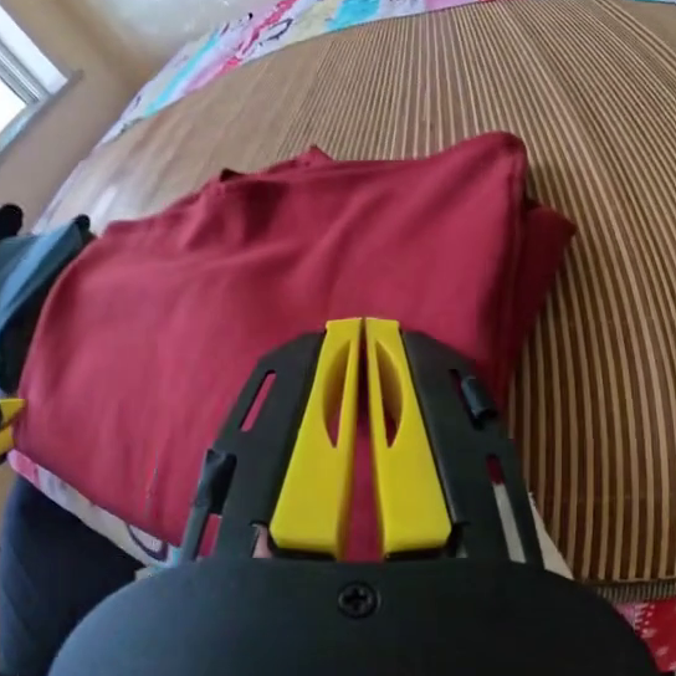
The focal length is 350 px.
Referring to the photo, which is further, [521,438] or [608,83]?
[608,83]

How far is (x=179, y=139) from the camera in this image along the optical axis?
0.512 m

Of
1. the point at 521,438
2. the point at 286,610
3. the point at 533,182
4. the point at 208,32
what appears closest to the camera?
the point at 286,610

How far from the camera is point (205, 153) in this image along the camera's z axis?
43.1 cm

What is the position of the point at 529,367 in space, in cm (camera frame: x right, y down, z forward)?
(9.6, 1.5, 15.7)

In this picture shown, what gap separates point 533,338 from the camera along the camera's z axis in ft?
0.532

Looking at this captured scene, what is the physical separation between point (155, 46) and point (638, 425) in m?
1.905

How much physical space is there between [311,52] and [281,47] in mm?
144

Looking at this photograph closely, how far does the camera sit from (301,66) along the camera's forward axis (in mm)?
461

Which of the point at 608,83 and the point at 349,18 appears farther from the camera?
the point at 349,18

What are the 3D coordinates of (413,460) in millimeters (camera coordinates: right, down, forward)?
(16, 27, 72)

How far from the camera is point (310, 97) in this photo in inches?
15.32

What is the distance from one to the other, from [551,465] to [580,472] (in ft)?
0.048

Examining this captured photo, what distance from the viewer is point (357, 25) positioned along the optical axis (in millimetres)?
482

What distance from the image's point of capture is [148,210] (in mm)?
422

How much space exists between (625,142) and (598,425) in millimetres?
224

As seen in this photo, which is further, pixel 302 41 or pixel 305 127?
pixel 302 41

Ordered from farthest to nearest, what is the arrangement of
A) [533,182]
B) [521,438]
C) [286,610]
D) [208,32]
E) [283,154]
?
[208,32]
[283,154]
[533,182]
[521,438]
[286,610]

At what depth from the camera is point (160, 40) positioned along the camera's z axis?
42.04 inches

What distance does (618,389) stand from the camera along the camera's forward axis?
0.436ft

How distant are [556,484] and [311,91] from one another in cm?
49.8

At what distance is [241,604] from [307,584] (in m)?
0.011

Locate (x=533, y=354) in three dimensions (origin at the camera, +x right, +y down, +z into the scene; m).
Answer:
(0.099, 0.009, 0.159)
